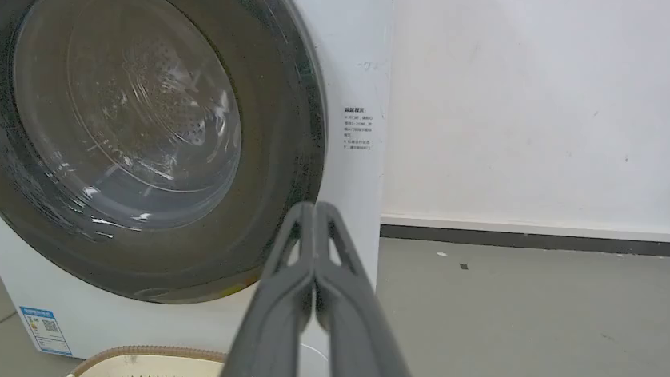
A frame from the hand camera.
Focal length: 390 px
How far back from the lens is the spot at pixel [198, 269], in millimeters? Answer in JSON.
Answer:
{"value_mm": 485}
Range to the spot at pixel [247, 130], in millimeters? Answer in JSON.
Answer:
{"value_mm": 414}
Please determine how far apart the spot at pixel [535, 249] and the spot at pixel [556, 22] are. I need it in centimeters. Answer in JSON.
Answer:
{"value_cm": 54.2}
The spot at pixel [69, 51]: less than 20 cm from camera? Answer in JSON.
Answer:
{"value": false}
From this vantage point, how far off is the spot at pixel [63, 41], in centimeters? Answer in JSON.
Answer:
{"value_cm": 45.2}
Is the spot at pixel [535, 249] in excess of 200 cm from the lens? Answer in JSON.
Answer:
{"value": false}
